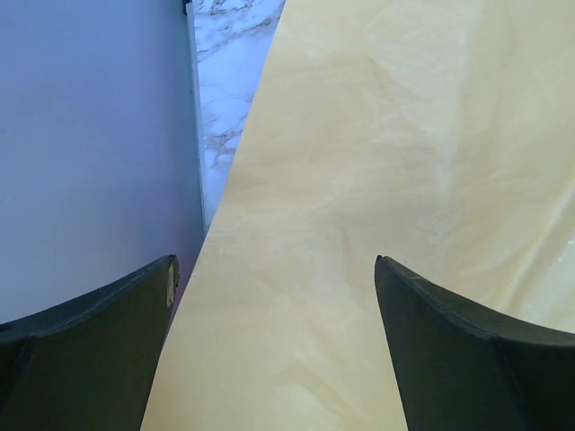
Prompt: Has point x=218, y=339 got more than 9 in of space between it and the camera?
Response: yes

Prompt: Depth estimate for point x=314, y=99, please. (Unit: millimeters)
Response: 347 mm from the camera.

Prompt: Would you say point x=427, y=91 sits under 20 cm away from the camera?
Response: no

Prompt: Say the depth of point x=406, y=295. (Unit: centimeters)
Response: Looks like 11.2 cm.

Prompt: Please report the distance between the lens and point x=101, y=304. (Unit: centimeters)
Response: It's 9.3 cm away.

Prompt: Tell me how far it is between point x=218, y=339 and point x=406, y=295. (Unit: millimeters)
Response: It's about 337 mm.

